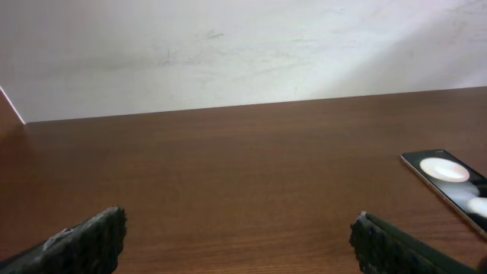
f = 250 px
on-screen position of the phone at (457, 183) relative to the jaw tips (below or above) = above
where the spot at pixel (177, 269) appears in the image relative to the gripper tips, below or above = below
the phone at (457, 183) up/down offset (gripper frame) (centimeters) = down: 12.3
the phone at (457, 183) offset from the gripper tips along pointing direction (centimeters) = 19.2
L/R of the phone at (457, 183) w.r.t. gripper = right
